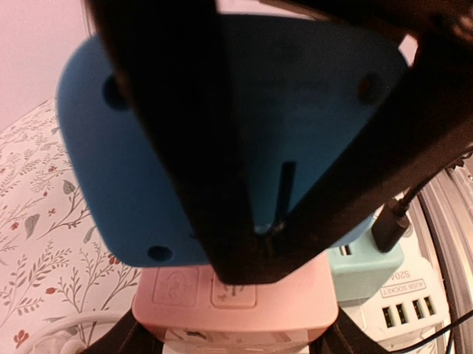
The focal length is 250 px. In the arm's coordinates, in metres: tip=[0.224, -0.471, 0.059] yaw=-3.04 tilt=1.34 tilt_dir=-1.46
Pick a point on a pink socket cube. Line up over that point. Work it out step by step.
Pink socket cube: pixel (196, 313)
Where the gripper would land: (236, 337)
Error right in the image ~ -0.010 m
Error up in the image ~ -0.016 m, ignoring height (the point only appears above the landing spot because of the viewpoint)
Image right, in the arm's axes = (cos(yaw), sin(yaw)) = (cos(-3.04), sin(-3.04)) = (-0.995, -0.101)
Image up, in the arm's axes = (-sin(yaw), cos(yaw)) = (0.101, -0.995)
Move = error right * image right + error up * image up = -0.010 * (-0.995, -0.101) + (-0.016) * (0.101, -0.995) = (0.008, 0.017) m
New position = tip + move = (0.224, -0.471) + (0.008, 0.017) = (0.232, -0.454) m
Length of the move = sqrt(0.008**2 + 0.017**2) = 0.019 m
Lined up already (within 0.02 m)? 0.019 < 0.02, so yes
